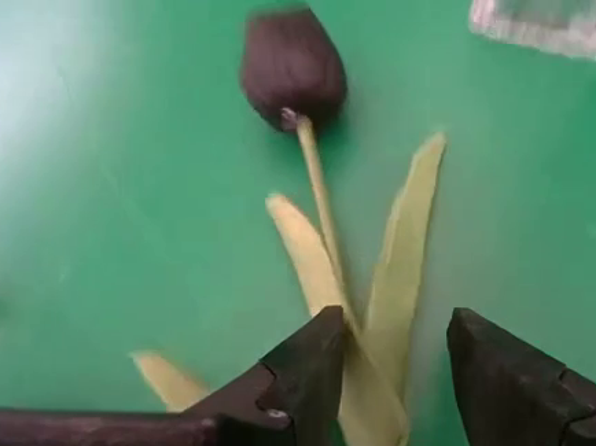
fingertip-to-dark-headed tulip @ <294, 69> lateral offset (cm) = 2.6 to the left
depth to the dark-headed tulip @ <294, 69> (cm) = 13.7
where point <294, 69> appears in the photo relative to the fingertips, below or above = above
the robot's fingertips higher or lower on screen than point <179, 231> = lower
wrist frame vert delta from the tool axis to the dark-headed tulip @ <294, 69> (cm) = 6.1 up
